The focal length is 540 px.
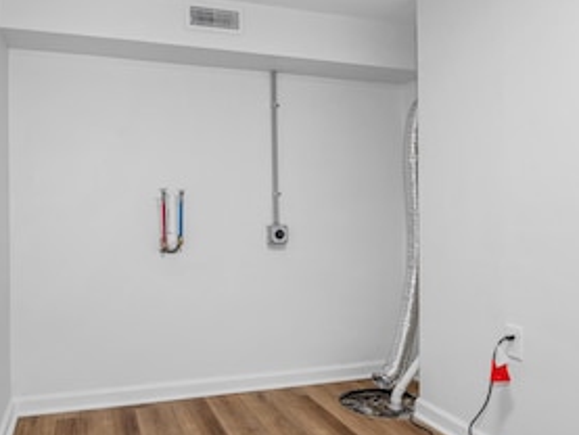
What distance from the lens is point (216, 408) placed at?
3.17 m

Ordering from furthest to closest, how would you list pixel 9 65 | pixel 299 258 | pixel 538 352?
pixel 299 258
pixel 9 65
pixel 538 352

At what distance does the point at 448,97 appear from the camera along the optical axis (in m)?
2.80

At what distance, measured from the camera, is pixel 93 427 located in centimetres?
289

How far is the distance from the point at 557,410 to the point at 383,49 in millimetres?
2303

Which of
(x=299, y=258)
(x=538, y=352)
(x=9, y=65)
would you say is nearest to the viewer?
(x=538, y=352)

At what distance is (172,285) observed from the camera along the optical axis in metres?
3.36

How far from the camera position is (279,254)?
3.61 m

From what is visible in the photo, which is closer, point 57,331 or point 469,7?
point 469,7

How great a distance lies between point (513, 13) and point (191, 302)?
239 cm

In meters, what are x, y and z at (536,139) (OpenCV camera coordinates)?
(1.03, -0.33, 2.28)

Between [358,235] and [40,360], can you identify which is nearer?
[40,360]

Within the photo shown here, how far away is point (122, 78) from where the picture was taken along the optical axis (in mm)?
3231

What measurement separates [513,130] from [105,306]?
8.00 ft

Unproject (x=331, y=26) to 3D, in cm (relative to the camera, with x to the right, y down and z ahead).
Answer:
(26, -120, 334)

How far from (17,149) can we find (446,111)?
7.88ft

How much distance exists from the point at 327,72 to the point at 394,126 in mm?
680

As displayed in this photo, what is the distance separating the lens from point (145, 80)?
129 inches

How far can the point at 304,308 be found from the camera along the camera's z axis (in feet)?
12.1

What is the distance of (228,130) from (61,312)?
4.94 feet

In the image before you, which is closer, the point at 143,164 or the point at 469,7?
the point at 469,7

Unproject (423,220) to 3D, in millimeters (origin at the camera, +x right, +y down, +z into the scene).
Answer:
(743, 11, 3032)

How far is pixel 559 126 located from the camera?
2.18 meters
